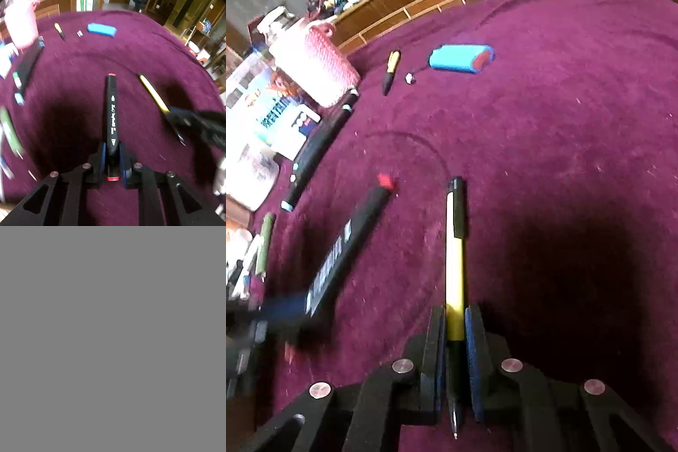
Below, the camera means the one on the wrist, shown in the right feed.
From where the picture was taken, point [536, 125] is about 16.4 cm away.
Taking point [421, 360] as the reference, point [613, 294] is farther away by 2.1 cm.
distance from the bench at [607, 117] to the yellow pen at [454, 265] is roughly 13.7 cm
The bench at [607, 117] is at a depth of 14.3 cm.
